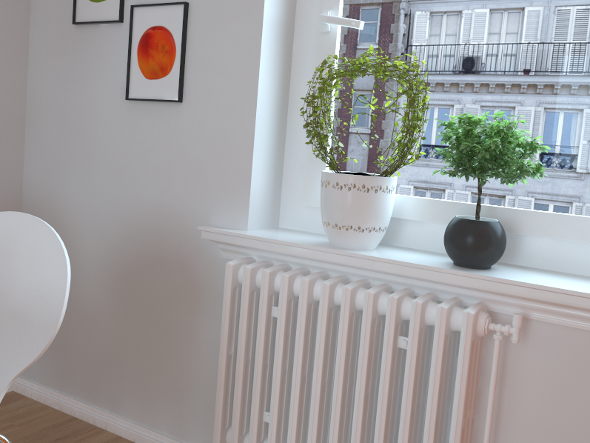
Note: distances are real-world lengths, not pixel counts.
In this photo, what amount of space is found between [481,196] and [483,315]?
0.38 metres

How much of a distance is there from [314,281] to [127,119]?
37.1 inches

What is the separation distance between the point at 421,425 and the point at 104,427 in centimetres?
122

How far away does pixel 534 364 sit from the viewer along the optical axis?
162 cm

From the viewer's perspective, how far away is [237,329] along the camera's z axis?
6.47ft

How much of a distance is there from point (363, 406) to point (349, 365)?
0.11 meters

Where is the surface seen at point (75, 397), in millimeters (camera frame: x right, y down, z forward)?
(-836, 668, 2486)

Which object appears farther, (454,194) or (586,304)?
(454,194)

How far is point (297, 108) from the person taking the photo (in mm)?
2128

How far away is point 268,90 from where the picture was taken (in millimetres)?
2032

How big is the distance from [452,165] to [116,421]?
1503 mm

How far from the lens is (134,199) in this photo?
7.46 feet

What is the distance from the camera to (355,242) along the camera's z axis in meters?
1.83

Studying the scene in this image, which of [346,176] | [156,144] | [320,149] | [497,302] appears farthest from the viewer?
[156,144]

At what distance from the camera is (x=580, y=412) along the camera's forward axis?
5.18ft

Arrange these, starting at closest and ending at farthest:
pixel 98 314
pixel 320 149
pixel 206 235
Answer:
pixel 320 149 → pixel 206 235 → pixel 98 314

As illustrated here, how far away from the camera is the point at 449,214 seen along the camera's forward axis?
187cm

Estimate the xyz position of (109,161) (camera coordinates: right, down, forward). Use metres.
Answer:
(-0.66, -0.22, 2.32)

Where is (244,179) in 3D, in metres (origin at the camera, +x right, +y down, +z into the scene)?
(-0.16, -0.13, 2.03)

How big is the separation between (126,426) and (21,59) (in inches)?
56.8

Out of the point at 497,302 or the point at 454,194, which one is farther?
the point at 454,194

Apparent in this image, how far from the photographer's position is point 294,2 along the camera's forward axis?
209 cm
